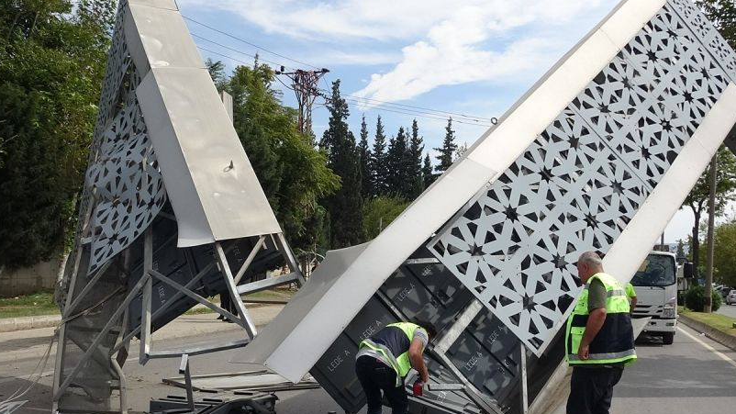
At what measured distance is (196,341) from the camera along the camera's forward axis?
18.7 meters

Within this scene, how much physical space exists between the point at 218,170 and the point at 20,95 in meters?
18.5

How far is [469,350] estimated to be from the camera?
302 inches

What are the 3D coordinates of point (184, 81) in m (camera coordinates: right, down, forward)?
(-2.13, -1.45, 9.22)

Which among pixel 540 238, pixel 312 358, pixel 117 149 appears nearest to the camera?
pixel 312 358

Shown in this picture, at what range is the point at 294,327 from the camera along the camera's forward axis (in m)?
6.85

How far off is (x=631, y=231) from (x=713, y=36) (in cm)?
412

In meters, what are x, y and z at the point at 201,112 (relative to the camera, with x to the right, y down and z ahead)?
(-1.90, -1.07, 9.06)

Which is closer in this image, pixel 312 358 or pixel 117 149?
pixel 312 358

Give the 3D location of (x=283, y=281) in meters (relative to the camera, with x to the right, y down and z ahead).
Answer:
(-0.96, 0.84, 8.91)

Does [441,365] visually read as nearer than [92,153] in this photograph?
Yes

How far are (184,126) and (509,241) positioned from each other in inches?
149

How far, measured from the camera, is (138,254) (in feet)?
30.8

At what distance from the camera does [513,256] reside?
7.61 metres

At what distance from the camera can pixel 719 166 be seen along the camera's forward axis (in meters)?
39.1

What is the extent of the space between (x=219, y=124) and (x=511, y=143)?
10.9 feet

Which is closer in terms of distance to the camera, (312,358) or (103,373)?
(312,358)

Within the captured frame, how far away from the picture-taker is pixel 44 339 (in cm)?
1668

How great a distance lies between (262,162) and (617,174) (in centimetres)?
2998

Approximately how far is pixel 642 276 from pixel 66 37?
19.2 m

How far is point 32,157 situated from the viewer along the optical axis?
25.0 meters

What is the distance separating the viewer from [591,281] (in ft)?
21.4

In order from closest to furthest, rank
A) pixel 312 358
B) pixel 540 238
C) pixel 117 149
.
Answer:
pixel 312 358 < pixel 540 238 < pixel 117 149
